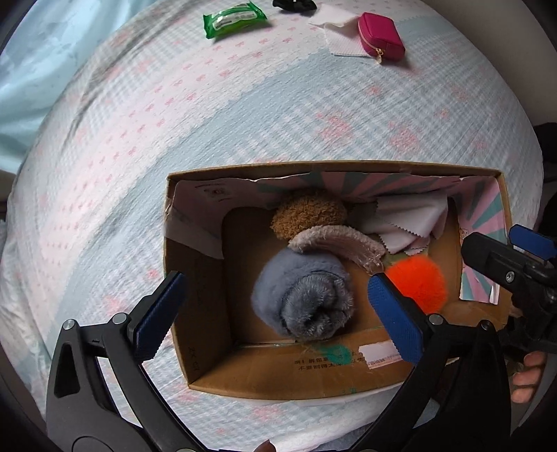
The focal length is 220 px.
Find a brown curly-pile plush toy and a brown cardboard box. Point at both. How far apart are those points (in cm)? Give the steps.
Brown curly-pile plush toy: pixel (308, 208), depth ≈ 16.6 cm
Brown cardboard box: pixel (229, 353), depth ≈ 17.7 cm
Difference across the image ≈ 16.2 cm
Depth difference = 17.7 − 16.6 = 1.1 cm
Distance = √(difference across the image² + depth difference²) = √(16.2² + 1.1²) = 16.2 cm
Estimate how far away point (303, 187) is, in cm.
16.7
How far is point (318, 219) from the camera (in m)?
0.167
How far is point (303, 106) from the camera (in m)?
0.250
